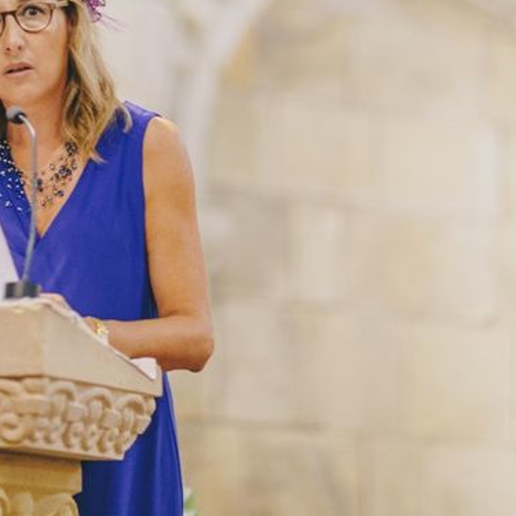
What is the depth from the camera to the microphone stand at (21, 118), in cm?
409.4
